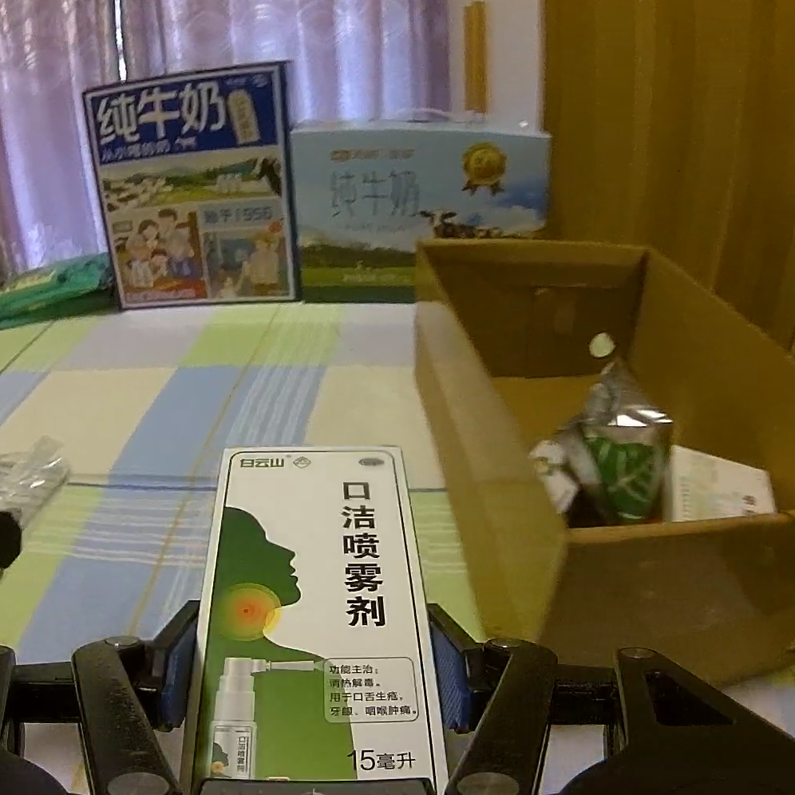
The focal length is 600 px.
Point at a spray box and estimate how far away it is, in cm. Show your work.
Position in the image: (314, 607)
Endpoints: (198, 617), (428, 621)
Span in pixels = √((428 − 198)² + (621 − 617)²) = 230 px
True span ≈ 5.0 cm
Distance from the camera = focal length × true span / span in pixels = 600 × 5.0 / 230 = 13.0 cm
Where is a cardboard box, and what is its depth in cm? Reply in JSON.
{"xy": [490, 432], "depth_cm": 26.4}
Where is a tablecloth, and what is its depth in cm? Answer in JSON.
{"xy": [123, 416], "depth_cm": 50.8}
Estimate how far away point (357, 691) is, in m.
0.113
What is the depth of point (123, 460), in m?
0.459
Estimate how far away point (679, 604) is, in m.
0.205
